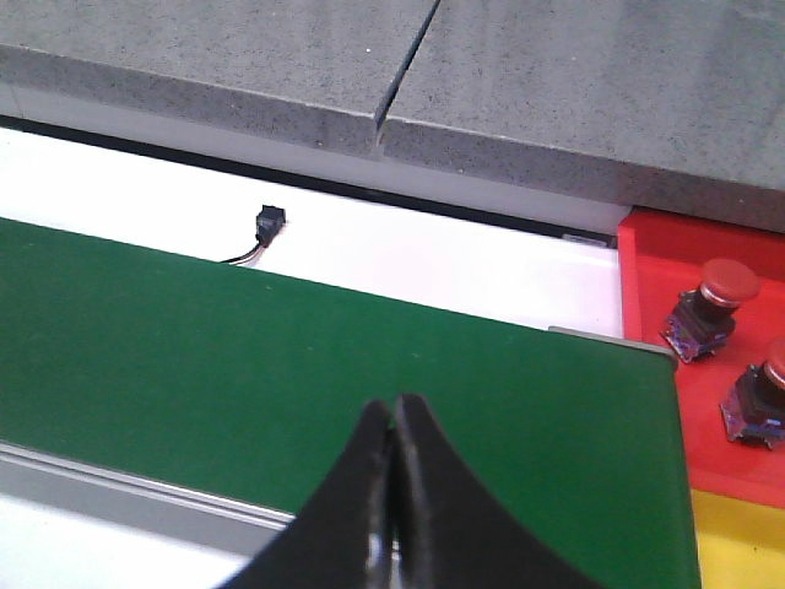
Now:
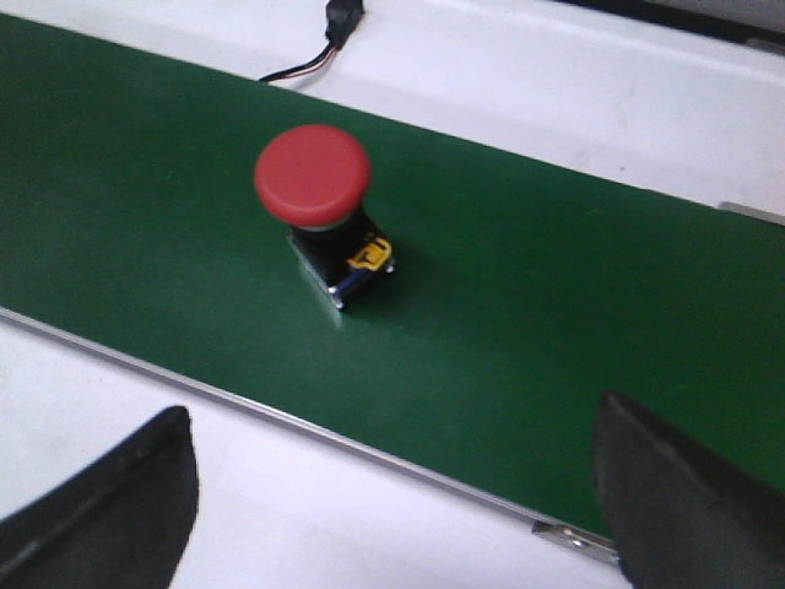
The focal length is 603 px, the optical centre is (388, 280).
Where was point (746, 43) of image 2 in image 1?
[562, 237]
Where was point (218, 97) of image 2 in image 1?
[177, 272]
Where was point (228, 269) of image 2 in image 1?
[186, 393]
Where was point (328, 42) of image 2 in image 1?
[257, 242]
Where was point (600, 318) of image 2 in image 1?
[478, 408]
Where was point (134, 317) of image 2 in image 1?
[104, 435]
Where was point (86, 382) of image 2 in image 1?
[35, 524]
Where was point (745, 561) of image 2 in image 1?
on the gripper
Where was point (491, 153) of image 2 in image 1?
[387, 301]
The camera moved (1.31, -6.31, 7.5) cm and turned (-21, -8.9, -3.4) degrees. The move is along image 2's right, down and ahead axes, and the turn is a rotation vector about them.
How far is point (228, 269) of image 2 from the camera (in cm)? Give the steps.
In image 1: (186, 393)
Lens distortion: small
Corrected for the turn = (186, 393) rotated by (21, 8.9, 3.4) degrees = (287, 160)
Disparity in y = 160 - 269 = -109 px
Pixels from centre = 160 - 280 = -120 px
Depth = (focal length * move down - pixels from centre * move ahead) / disparity = (603 * (-6.31) - (-120) * 7.5) / (-109) = (-3804.93 - (-900)) / (-109) = -2904.93 / (-109) = 26.7 cm
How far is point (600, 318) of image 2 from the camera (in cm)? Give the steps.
In image 1: (478, 408)
Lens distortion: small
Corrected for the turn = (478, 408) rotated by (21, 8.9, 3.4) degrees = (575, 193)
Disparity in y = 193 - 318 = -125 px
Pixels from centre = 193 - 280 = -87 px
Depth = (focal length * move down - pixels from centre * move ahead) / disparity = (603 * (-6.31) - (-87) * 7.5) / (-125) = (-3804.93 - (-652.5)) / (-125) = -3152.43 / (-125) = 25.2 cm
